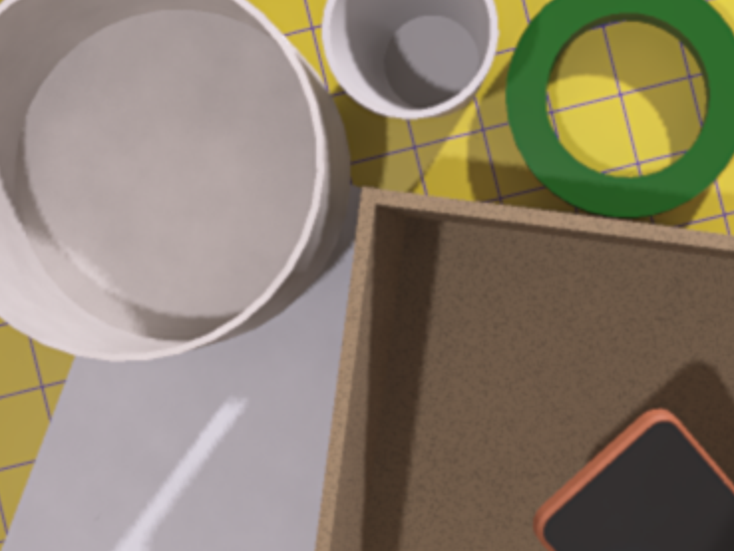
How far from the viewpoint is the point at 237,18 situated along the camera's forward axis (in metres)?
0.77

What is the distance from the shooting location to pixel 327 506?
647 mm

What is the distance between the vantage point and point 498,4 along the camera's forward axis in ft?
2.49

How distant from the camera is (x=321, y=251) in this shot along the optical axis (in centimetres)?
73.2

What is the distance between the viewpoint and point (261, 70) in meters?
0.77

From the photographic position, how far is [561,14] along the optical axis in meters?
0.73

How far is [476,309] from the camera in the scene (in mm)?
756

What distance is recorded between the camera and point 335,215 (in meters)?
0.73

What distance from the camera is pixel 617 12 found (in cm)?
72.8
